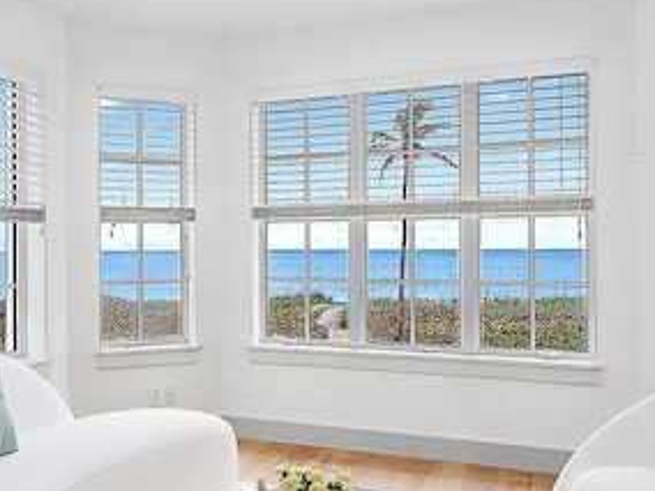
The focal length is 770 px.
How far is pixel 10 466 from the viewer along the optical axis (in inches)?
103

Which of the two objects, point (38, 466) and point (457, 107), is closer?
point (38, 466)

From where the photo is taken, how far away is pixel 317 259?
503 cm

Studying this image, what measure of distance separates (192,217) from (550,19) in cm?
241

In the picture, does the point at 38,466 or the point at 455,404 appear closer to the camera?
the point at 38,466

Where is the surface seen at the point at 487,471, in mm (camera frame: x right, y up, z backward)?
(877, -1269, -4472)

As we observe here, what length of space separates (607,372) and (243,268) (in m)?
2.22

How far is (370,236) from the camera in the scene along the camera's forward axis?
4.93 metres

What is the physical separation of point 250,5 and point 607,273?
98.6 inches

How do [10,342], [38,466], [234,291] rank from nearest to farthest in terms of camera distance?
[38,466], [10,342], [234,291]

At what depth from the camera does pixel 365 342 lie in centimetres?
492

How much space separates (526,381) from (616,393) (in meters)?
0.45

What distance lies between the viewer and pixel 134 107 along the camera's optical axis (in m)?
4.87

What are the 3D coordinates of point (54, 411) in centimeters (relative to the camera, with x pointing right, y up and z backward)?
(-122, -74, -328)

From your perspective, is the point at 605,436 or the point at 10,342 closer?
the point at 605,436

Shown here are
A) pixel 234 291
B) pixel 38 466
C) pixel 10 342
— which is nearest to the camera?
pixel 38 466

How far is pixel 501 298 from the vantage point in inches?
185

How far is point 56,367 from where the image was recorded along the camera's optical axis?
4410 millimetres

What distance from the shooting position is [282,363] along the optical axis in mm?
4990

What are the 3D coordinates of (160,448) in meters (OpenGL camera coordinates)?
(-0.69, -0.83, -3.08)

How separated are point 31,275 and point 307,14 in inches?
89.5

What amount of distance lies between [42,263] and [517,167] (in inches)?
111

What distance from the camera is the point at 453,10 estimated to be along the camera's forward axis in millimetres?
4674
